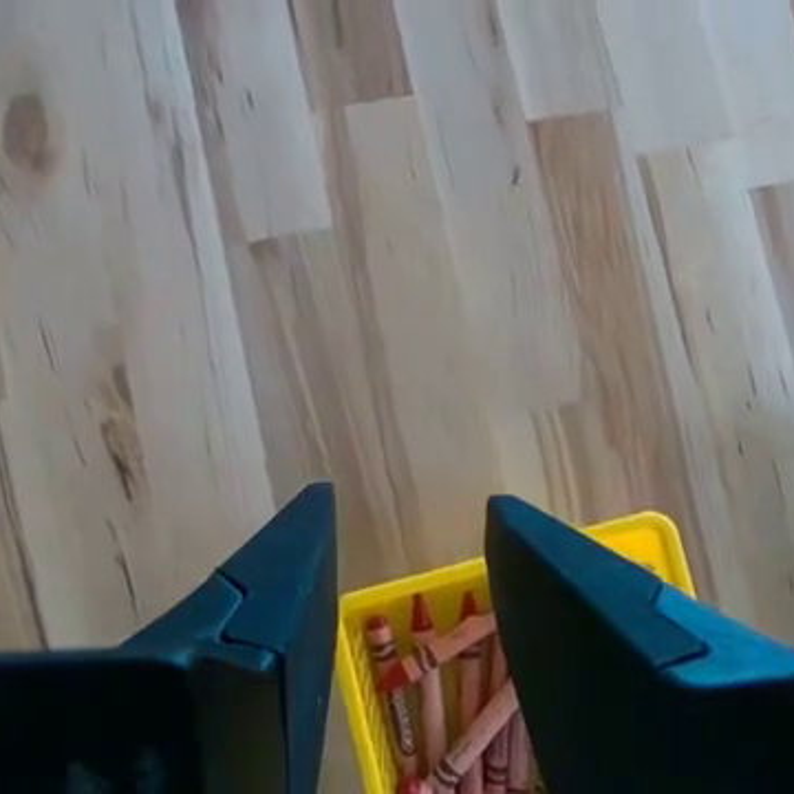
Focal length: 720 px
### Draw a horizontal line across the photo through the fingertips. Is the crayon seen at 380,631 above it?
No

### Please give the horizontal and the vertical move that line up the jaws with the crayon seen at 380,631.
Left: 5 mm, down: 113 mm

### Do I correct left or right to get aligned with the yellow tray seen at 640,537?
Right

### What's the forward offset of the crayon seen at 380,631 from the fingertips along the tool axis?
114 mm

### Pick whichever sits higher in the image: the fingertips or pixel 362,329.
Pixel 362,329

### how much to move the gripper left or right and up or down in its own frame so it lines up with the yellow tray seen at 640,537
Right: 78 mm, down: 67 mm

